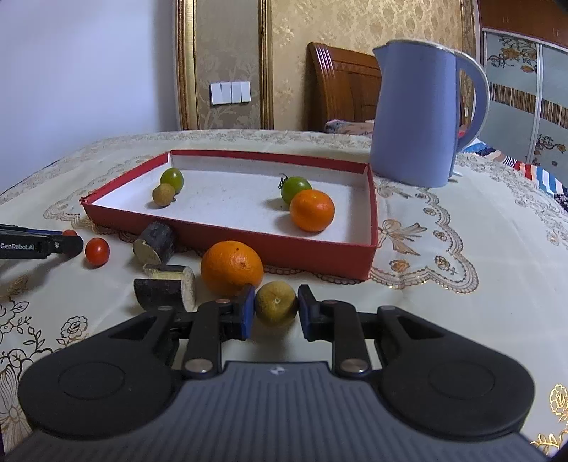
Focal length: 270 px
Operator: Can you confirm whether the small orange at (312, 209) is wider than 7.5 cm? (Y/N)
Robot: N
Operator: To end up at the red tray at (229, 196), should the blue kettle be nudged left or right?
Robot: left
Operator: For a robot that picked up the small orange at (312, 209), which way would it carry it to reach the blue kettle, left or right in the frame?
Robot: right
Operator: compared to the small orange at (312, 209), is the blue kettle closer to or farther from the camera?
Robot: farther
